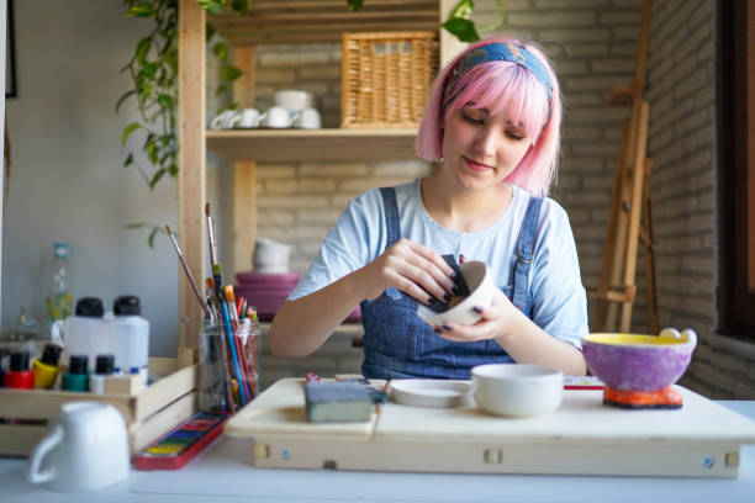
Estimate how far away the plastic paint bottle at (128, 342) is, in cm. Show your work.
Edges: (128, 294), (128, 373)
Actual span ~ 9.5 cm
Span in pixels = 373 - 294 = 79 px
Focal length ~ 650 px
Distance = focal length * actual span / span in pixels = 650 * 9.5 / 79 = 78.2 cm
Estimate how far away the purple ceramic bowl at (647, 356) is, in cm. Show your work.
Edges: (582, 352), (696, 345)
Actual span ~ 14.0 cm
Span in pixels = sqrt((696 - 582)**2 + (352 - 345)**2) = 114 px
Distance = focal length * actual span / span in pixels = 650 * 14.0 / 114 = 79.8 cm
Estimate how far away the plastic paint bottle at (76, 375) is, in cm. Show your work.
Edges: (75, 355), (75, 392)
Actual span ~ 4.4 cm
Span in pixels = 392 - 355 = 37 px
Distance = focal length * actual span / span in pixels = 650 * 4.4 / 37 = 77.3 cm
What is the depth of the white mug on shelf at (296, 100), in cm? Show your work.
Edges: (273, 100), (313, 100)
Actual span ~ 14.2 cm
Span in pixels = 313 - 273 = 40 px
Distance = focal length * actual span / span in pixels = 650 * 14.2 / 40 = 230.8 cm
